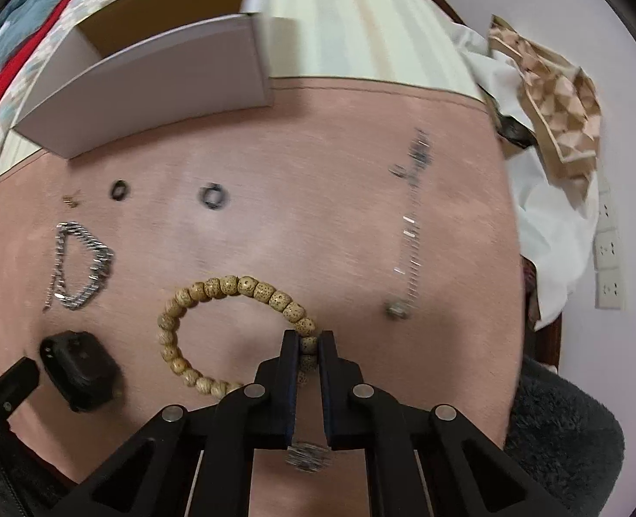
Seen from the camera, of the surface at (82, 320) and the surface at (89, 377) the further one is the surface at (82, 320).
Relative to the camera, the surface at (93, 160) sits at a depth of 137 mm.
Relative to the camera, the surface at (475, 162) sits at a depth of 146 mm.
